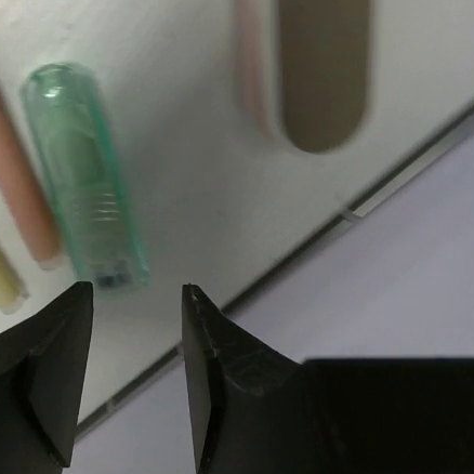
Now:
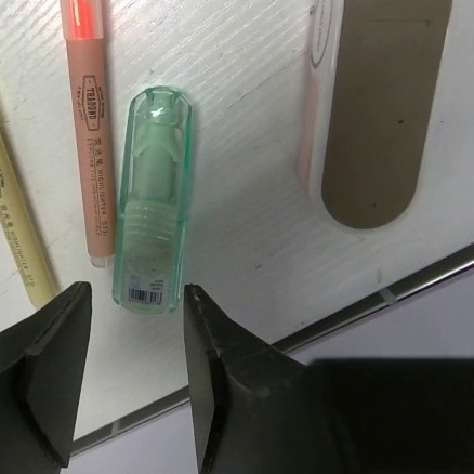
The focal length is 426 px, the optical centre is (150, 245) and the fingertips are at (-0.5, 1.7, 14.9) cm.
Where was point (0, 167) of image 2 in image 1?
out of view
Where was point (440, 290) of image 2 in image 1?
[402, 196]
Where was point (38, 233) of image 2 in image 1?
out of view
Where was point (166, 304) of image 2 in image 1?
[136, 281]
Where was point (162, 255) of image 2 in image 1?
[115, 236]
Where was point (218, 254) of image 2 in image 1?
[173, 213]
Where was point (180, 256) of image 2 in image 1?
[133, 229]
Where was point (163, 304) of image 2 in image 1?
[134, 282]
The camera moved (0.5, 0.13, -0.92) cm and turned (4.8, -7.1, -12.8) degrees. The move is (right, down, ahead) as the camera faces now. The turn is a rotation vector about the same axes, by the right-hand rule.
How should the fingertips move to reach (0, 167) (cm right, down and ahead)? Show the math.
Same point in image 1: out of view, so can't triangulate
Depth by eye ~ 15.1 cm
Right of the camera = (x - centre x) * depth / focal length = (0 - 150) * 15.1 / 426 = -5.3 cm
Down from the camera = (y - centre y) * depth / focal length = (167 - 245) * 15.1 / 426 = -2.8 cm
Offset = (right, down, depth) - fingertips = (-5.3, -2.8, 15.1) - (-0.5, 1.7, 14.9) = (-4.8, -4.5, 0.2) cm
Is that point where the fingertips would close? no
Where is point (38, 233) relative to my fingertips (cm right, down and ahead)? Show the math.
Same point in image 1: out of view, so can't triangulate
Depth by eye ~ 17.2 cm
Right of the camera = (x - centre x) * depth / focal length = (38 - 150) * 17.2 / 426 = -4.5 cm
Down from the camera = (y - centre y) * depth / focal length = (233 - 245) * 17.2 / 426 = -0.5 cm
Offset = (right, down, depth) - fingertips = (-4.5, -0.5, 17.2) - (-0.5, 1.7, 14.9) = (-4.0, -2.2, 2.3) cm
Is that point where the fingertips would close? no
